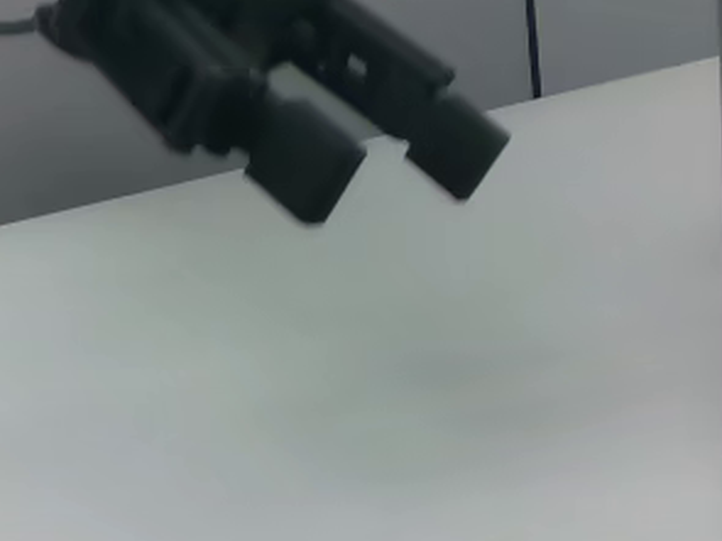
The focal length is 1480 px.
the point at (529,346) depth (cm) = 58.2
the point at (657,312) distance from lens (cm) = 58.9
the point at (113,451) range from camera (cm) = 55.9
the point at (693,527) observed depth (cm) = 48.5
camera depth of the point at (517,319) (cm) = 59.8
